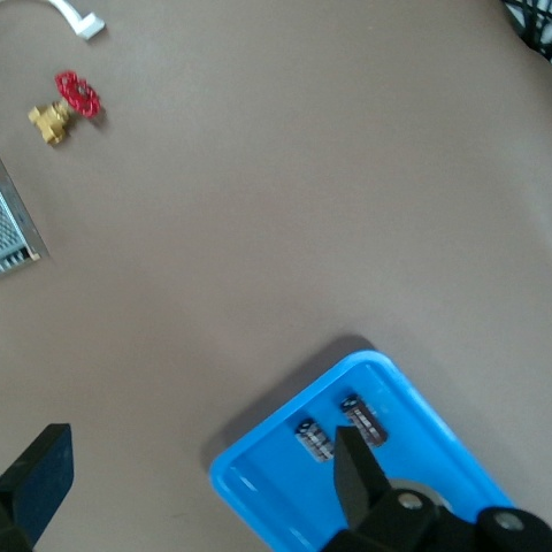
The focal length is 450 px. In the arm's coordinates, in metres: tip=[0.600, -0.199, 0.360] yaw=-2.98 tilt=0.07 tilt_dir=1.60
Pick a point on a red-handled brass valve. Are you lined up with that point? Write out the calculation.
Red-handled brass valve: pixel (81, 100)
Where the gripper would land: (225, 283)
Offset right in the image ≈ -0.143 m
Offset up in the image ≈ 0.201 m
Image right, in the arm's axes = (cos(yaw), sin(yaw)) = (cos(-2.98), sin(-2.98)) = (-0.987, -0.161)
Image up, in the arm's axes = (-sin(yaw), cos(yaw)) = (0.161, -0.987)
Move = offset right · image right + offset up · image up = -0.143 · (-0.987, -0.161) + 0.201 · (0.161, -0.987) = (0.174, -0.175) m
Goal = tip + move = (0.600, -0.199) + (0.174, -0.175) = (0.774, -0.374) m
Length of the move = √(0.174² + (-0.175)²) = 0.247 m
Lined up (within 0.02 m)? 0.247 ≥ 0.02, so no
